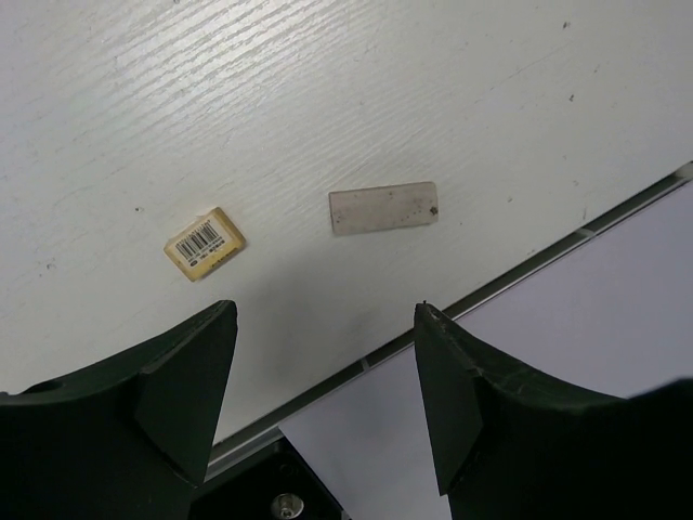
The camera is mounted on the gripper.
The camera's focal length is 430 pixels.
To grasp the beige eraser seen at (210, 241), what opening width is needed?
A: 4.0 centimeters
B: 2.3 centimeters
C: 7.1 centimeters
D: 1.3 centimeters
B: 2.3 centimeters
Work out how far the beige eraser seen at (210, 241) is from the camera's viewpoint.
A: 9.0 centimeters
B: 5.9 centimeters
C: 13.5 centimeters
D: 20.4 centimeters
D: 20.4 centimeters
